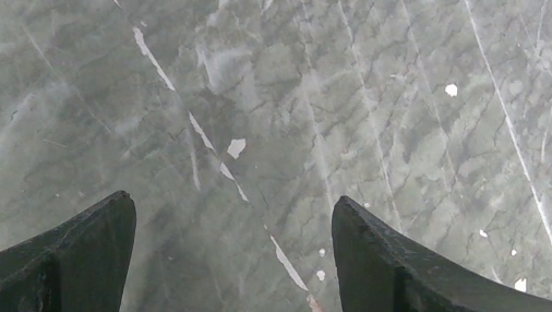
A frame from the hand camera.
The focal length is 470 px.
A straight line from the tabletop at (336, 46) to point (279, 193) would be 0.074 metres long.
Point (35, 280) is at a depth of 0.081 metres.
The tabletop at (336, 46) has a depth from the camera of 0.215 metres.
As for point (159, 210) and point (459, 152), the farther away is point (459, 152).
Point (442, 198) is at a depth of 0.213 metres.
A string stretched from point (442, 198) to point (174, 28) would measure 0.138 metres.
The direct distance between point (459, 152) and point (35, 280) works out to 0.192 metres.
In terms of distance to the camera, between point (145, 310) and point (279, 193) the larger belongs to point (279, 193).
